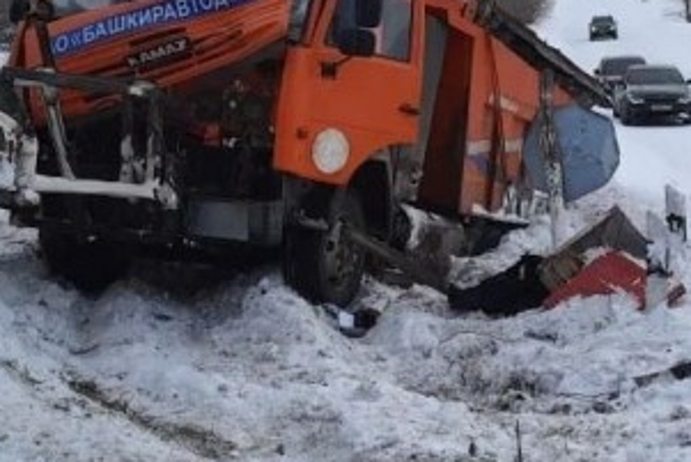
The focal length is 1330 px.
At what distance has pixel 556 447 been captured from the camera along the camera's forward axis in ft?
20.3

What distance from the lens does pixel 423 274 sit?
391 inches

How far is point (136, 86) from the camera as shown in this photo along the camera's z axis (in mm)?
8090

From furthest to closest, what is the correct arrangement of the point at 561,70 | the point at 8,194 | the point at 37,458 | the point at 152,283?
the point at 561,70 > the point at 152,283 > the point at 8,194 > the point at 37,458

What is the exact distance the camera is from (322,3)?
877 centimetres

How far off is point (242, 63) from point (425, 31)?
2.61m

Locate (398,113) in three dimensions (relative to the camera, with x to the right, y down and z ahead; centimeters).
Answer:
(38, -84, 957)

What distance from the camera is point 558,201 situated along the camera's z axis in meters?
12.5

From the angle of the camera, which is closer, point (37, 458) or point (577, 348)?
point (37, 458)

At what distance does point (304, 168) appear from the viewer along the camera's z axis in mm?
8623

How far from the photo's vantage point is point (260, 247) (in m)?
8.80

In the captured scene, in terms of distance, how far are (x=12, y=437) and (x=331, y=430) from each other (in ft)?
4.79

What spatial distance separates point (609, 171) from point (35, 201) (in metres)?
7.25

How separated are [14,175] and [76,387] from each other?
4.23 feet

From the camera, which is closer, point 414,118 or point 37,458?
point 37,458

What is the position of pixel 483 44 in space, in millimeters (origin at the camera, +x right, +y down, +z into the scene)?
(1151, -1559, 11072)

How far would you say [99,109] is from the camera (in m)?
8.57

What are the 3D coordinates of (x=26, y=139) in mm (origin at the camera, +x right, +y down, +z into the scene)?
(-1799, -526, 7758)

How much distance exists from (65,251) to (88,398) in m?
2.64

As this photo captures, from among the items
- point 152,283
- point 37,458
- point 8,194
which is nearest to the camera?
point 37,458

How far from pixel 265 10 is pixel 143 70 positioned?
85cm

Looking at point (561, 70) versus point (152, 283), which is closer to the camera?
point (152, 283)

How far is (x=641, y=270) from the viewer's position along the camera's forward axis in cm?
869
